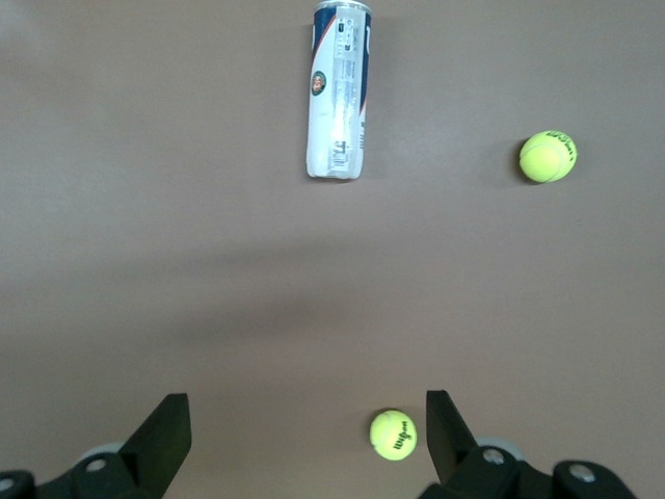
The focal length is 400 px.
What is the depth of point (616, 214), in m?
0.574
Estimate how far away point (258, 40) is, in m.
0.557
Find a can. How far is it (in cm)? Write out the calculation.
Location: (343, 23)
Endpoints: (309, 87), (366, 90)
Apparent size = √((366 - 309)² + (90 - 87)²) = 57 px
Real size ≈ 7.2 cm
Distance from the camera = focal length × real size / apparent size = 400 × 7.2 / 57 = 50.5 cm
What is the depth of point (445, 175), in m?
0.576
